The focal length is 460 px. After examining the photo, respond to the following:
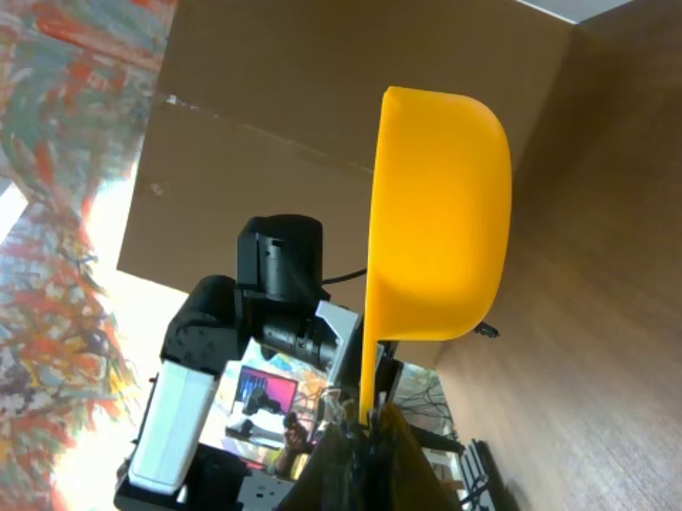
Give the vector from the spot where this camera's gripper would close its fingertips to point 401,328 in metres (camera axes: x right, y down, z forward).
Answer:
(0.006, -0.019, 0.006)

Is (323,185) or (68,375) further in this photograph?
(68,375)

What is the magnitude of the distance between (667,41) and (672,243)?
0.996ft

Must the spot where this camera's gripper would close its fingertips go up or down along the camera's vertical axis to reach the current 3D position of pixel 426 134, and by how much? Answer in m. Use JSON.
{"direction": "up", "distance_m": 0.061}

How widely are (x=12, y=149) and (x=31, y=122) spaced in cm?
16.2

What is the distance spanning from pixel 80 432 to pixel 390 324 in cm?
301.3

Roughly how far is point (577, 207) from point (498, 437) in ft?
1.242

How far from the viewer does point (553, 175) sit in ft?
2.564

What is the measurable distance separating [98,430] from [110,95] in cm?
174.8

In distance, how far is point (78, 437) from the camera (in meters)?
2.598

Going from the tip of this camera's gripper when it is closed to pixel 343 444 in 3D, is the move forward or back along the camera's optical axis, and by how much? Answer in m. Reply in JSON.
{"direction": "back", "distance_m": 0.022}

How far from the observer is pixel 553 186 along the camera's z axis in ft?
2.524

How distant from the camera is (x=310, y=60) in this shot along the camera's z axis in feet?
3.015

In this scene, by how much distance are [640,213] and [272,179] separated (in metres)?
0.693

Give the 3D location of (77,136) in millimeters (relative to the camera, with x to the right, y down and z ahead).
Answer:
(-1183, -535, 2160)

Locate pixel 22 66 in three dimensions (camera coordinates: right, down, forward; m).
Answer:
(-1.365, -0.815, 2.072)

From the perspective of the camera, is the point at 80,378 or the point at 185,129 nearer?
the point at 185,129

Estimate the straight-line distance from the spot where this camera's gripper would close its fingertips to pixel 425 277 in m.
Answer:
0.032

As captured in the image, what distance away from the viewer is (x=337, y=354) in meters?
0.314

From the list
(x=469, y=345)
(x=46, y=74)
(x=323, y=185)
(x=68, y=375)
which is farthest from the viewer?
(x=68, y=375)

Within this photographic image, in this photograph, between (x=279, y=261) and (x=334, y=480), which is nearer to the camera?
(x=334, y=480)

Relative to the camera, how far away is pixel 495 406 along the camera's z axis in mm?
745

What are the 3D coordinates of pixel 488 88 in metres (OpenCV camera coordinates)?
(0.302, -0.342, 0.923)

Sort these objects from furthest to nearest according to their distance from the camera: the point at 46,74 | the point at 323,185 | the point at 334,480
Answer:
the point at 46,74
the point at 323,185
the point at 334,480

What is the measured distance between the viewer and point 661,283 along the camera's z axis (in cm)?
46.8

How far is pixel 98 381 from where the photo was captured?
8.228ft

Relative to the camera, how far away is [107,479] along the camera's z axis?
2668 mm
